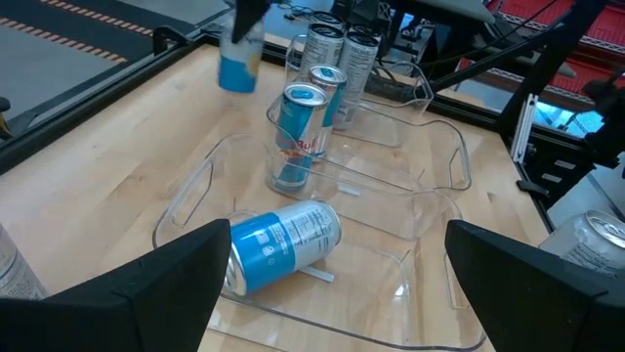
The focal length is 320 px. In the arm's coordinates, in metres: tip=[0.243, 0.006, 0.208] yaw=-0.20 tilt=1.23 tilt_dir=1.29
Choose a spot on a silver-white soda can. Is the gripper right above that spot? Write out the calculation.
Silver-white soda can: at (20, 285)
Going straight down, the gripper lands: below the image
Gap right in the image ≈ -0.196 m
Gap up in the image ≈ 0.054 m
Image right, in the arm's axes = (cos(yaw), sin(yaw)) = (cos(-0.20), sin(-0.20)) = (0.980, -0.199)
Image up, in the arm's axes = (-sin(yaw), cos(yaw)) = (0.199, 0.980)
Move = gap right * image right + gap up * image up = -0.196 * (0.980, -0.199) + 0.054 * (0.199, 0.980) = (-0.181, 0.092) m
Goal = tip + move = (0.243, 0.006) + (-0.181, 0.092) = (0.062, 0.098) m
Length of the move = sqrt((-0.181)^2 + 0.092^2) = 0.203 m
Lined up (within 0.02 m)? 0.203 >= 0.02, so no
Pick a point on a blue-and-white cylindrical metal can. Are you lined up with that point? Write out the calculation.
Blue-and-white cylindrical metal can: at (285, 239)
Going straight down, the gripper lands: below the image
Gap right in the image ≈ -0.004 m
Gap up in the image ≈ 0.117 m
Image right, in the arm's axes = (cos(yaw), sin(yaw)) = (cos(-0.20), sin(-0.20)) = (0.980, -0.199)
Image up, in the arm's axes = (-sin(yaw), cos(yaw)) = (0.199, 0.980)
Move = gap right * image right + gap up * image up = -0.004 * (0.980, -0.199) + 0.117 * (0.199, 0.980) = (0.019, 0.115) m
Goal = tip + move = (0.243, 0.006) + (0.019, 0.115) = (0.262, 0.121) m
Length of the move = sqrt(0.019^2 + 0.115^2) = 0.117 m
Lined up (within 0.02 m)? 0.117 >= 0.02, so no
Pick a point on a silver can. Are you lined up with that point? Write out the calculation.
Silver can: at (587, 241)
Going straight down, the gripper lands: below the image
Gap right in the image ≈ 0.319 m
Gap up in the image ≈ 0.145 m
Image right, in the arm's axes = (cos(yaw), sin(yaw)) = (cos(-0.20), sin(-0.20)) = (0.980, -0.199)
Image up, in the arm's axes = (-sin(yaw), cos(yaw)) = (0.199, 0.980)
Move = gap right * image right + gap up * image up = 0.319 * (0.980, -0.199) + 0.145 * (0.199, 0.980) = (0.341, 0.079) m
Goal = tip + move = (0.243, 0.006) + (0.341, 0.079) = (0.584, 0.085) m
Length of the move = sqrt(0.341^2 + 0.079^2) = 0.350 m
Lined up (within 0.02 m)? 0.350 >= 0.02, so no
